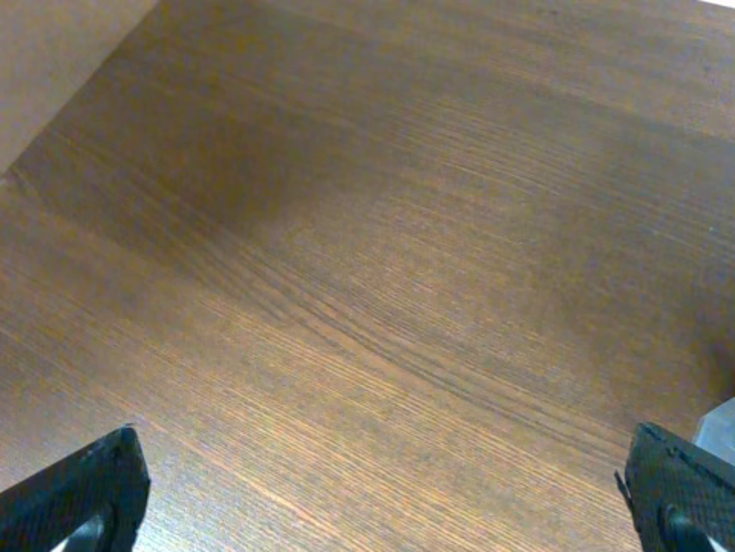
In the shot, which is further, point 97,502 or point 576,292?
point 576,292

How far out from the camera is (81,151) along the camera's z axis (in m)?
0.460

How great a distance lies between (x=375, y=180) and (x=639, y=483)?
338 millimetres

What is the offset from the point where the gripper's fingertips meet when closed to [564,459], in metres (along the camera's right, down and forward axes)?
(0.118, 0.079, 0.205)

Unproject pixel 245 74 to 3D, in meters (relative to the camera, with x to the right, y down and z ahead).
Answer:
(-0.114, -0.189, 0.472)

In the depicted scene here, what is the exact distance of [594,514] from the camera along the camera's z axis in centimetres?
28.5

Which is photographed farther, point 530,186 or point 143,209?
point 143,209

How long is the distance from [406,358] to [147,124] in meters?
0.323

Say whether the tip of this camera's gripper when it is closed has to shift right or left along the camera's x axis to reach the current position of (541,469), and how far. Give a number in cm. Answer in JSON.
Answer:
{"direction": "right", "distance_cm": 10.3}

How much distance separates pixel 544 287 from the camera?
0.347 metres

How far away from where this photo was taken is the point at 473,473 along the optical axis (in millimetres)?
304

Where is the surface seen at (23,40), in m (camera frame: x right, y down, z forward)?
(-0.296, -0.203, 0.440)

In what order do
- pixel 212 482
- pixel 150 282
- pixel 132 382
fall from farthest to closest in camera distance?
pixel 150 282
pixel 132 382
pixel 212 482

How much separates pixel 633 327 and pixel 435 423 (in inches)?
5.84

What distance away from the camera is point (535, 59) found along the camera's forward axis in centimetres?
43.3

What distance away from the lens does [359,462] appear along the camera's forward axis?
31.7cm

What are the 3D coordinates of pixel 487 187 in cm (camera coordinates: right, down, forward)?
(9.5, -6.9, 38.6)

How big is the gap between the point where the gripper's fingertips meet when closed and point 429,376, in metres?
0.243

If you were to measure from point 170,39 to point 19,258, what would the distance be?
0.256 meters

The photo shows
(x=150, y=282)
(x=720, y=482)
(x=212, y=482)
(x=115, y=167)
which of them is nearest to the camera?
(x=720, y=482)

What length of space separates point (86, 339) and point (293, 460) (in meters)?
0.186

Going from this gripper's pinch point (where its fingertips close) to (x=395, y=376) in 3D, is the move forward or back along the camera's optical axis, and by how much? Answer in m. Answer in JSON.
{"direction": "forward", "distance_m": 0.241}

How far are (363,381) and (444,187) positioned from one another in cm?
16.4

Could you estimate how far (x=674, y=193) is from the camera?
362 millimetres

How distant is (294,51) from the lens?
0.476m

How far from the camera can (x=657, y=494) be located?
0.082 m

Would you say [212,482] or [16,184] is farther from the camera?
[16,184]
